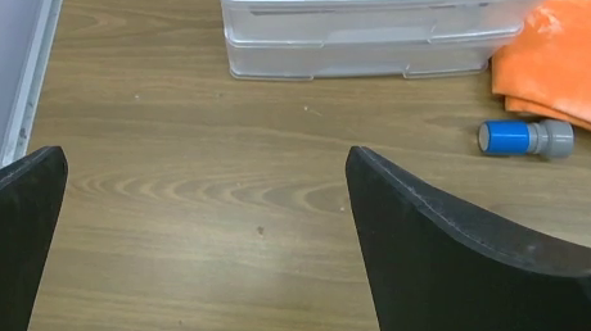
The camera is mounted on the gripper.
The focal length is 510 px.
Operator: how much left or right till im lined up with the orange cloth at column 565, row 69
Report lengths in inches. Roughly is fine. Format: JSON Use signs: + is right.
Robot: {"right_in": 11}
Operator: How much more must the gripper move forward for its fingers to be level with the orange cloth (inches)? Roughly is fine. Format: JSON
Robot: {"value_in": 8}
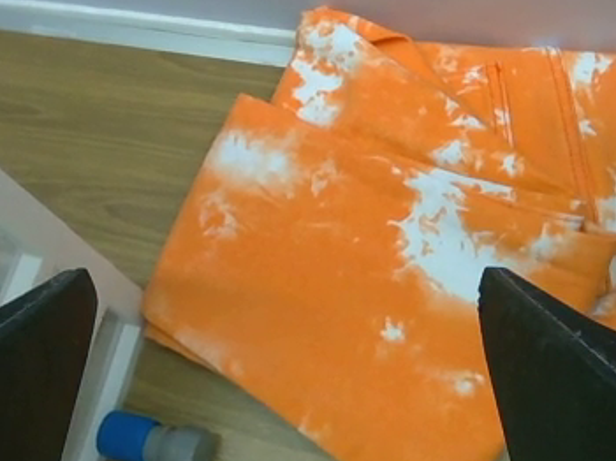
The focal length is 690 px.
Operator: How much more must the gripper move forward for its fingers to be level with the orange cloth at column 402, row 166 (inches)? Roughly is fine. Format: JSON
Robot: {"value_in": 8}
